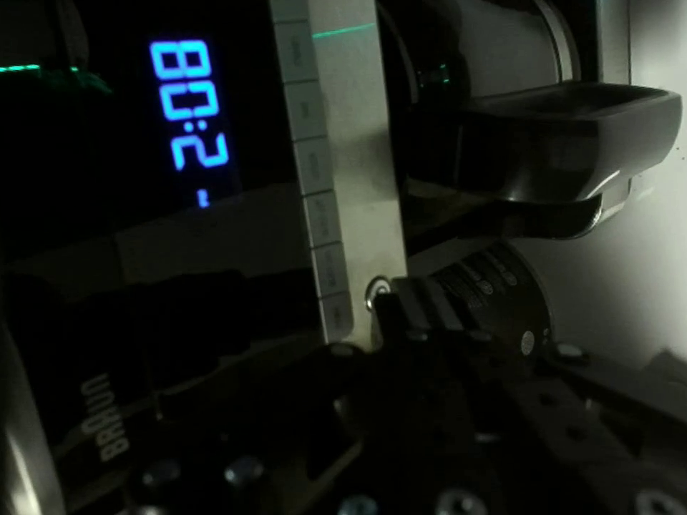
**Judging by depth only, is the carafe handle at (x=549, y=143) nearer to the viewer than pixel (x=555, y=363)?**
No.

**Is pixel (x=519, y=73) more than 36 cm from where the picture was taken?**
No.

